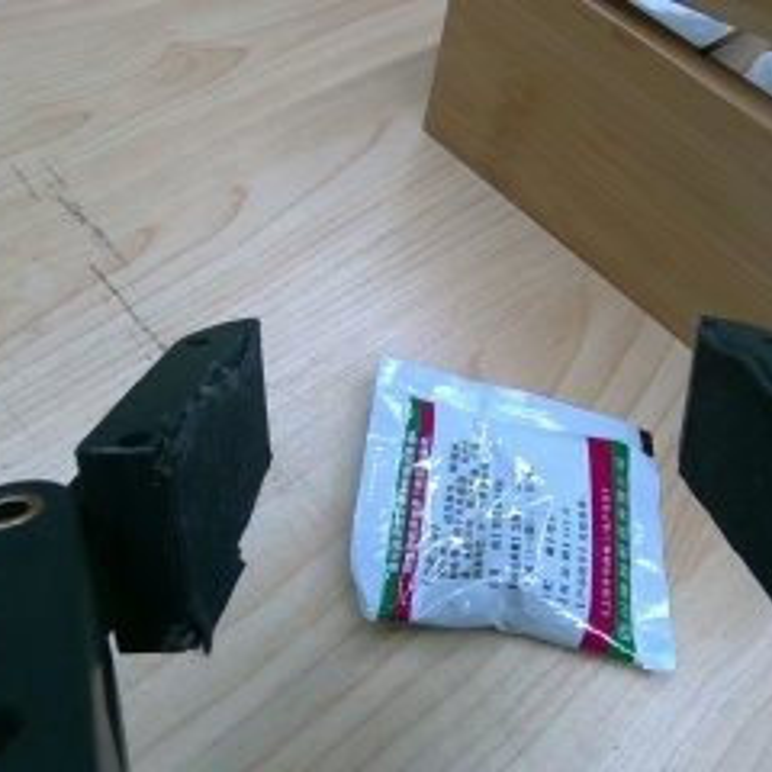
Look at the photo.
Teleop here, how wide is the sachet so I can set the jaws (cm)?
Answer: 8.0 cm.
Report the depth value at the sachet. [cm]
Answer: 17.3 cm.
